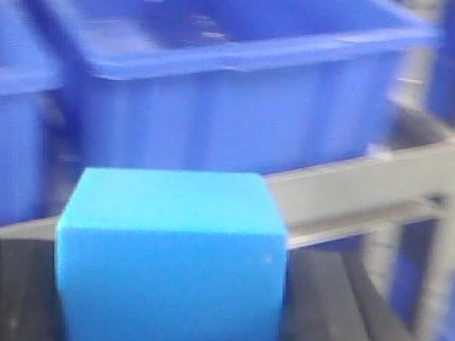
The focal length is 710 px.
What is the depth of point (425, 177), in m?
0.818
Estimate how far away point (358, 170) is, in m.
0.736
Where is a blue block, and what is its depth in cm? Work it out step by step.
Pixel: (171, 257)
Opposite edges: (61, 297), (281, 303)
Apparent span = sqrt((281 - 61)**2 + (303 - 297)**2) = 220 px
Actual span ~ 3.3 cm
Depth = focal length * actual span / apparent span = 710 * 3.3 / 220 = 10.7 cm
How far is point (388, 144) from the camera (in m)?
0.813
